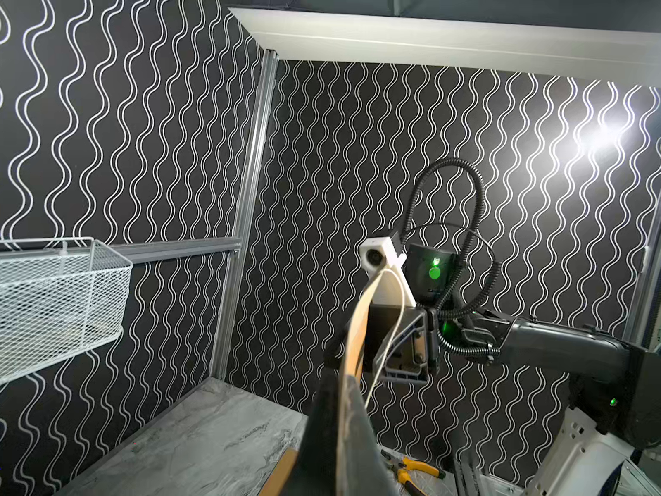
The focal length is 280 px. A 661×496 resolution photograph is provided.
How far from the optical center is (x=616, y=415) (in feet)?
1.147

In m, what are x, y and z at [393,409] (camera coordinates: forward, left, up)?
(0.795, -0.178, -0.425)

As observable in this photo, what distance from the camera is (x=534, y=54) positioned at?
562mm

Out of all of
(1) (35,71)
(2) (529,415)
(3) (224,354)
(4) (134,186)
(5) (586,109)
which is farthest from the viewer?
(3) (224,354)

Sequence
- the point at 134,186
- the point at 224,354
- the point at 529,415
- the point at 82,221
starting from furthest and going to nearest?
the point at 224,354
the point at 529,415
the point at 134,186
the point at 82,221

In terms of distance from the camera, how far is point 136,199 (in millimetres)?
564

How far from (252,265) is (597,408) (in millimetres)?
831

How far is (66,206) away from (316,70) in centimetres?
65.8

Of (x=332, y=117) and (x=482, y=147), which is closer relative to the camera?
(x=482, y=147)

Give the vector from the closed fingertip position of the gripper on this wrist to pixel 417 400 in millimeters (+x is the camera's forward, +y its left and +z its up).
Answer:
(673, -236, -343)

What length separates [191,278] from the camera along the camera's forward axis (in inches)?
29.93

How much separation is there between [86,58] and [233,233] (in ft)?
1.688

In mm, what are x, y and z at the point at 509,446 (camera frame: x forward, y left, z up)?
(707, -455, -469)

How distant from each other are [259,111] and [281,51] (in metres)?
0.171

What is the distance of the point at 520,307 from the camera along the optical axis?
67.0 cm

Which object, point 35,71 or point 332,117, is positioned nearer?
point 35,71

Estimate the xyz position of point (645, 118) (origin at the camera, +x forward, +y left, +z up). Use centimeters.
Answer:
(57.1, -69.5, 26.8)

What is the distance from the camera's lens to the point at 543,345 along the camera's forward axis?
0.351 m

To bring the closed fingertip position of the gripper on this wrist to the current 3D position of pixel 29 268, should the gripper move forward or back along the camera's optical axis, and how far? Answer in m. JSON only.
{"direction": "forward", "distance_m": 0.286}

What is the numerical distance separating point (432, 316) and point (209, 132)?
67.5 cm

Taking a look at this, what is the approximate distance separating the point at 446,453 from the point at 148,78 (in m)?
1.076

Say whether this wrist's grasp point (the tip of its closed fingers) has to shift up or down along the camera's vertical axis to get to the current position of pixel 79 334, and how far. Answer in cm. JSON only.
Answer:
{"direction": "down", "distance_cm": 5.8}

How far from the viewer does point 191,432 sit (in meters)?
0.683

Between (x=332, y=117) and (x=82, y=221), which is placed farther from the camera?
(x=332, y=117)

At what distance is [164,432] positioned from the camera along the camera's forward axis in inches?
26.20

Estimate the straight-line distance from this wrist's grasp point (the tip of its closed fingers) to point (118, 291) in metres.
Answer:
0.445

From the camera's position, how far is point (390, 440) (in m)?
0.806
